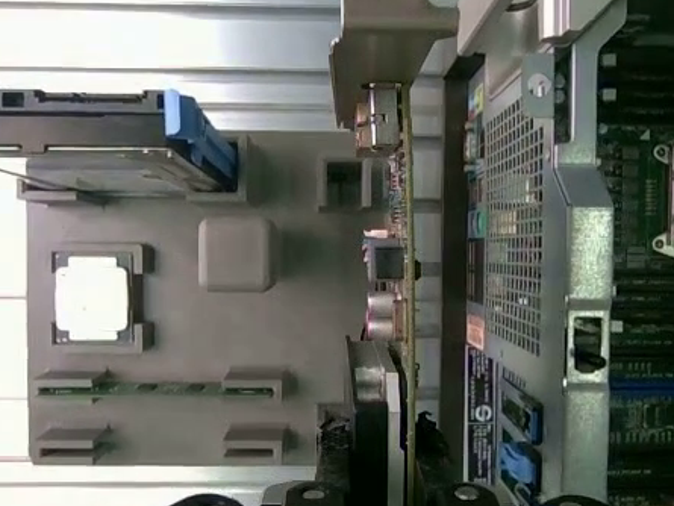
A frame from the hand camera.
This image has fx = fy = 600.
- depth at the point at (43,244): 37 cm
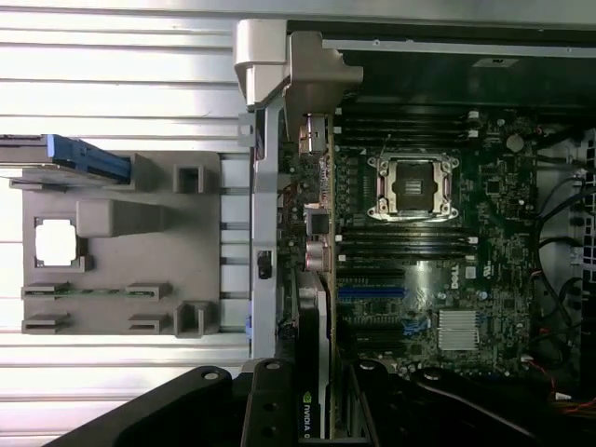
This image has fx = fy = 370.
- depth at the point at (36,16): 41 cm
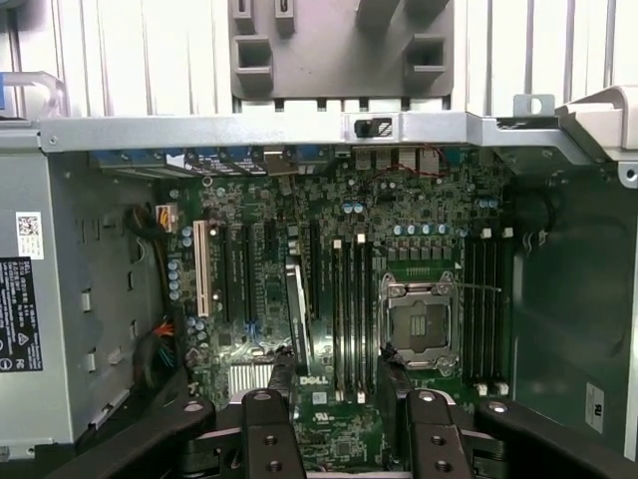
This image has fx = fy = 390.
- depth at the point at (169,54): 36 cm
